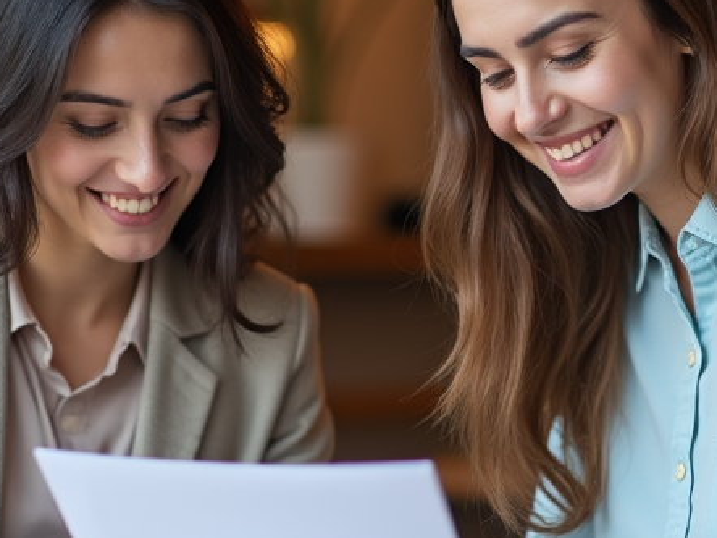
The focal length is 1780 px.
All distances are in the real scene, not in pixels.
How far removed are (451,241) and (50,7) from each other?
18.0 inches

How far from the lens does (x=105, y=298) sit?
1929 mm

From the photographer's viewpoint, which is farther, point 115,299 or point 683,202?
point 115,299

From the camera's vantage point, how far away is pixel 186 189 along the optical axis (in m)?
1.82

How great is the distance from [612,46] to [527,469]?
1.34 ft

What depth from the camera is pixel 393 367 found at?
5571 millimetres

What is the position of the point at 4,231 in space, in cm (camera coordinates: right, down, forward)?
(-36, -4, 181)

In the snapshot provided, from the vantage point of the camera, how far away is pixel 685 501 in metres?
1.53

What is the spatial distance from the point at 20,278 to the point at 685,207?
2.30ft

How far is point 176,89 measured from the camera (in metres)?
1.75

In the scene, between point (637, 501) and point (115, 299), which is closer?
point (637, 501)

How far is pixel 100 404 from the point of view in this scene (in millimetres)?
1898

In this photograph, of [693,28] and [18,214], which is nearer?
[693,28]

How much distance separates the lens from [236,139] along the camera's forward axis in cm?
188

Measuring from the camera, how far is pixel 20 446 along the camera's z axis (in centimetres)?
182

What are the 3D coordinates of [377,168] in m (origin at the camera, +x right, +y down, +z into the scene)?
(0.06, -0.33, 5.84)

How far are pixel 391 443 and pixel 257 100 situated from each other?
3.53 metres

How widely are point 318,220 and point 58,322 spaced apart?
307 cm

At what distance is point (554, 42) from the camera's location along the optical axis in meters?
1.54

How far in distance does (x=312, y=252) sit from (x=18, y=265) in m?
2.79

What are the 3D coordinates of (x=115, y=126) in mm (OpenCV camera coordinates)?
(-240, -140, 1756)
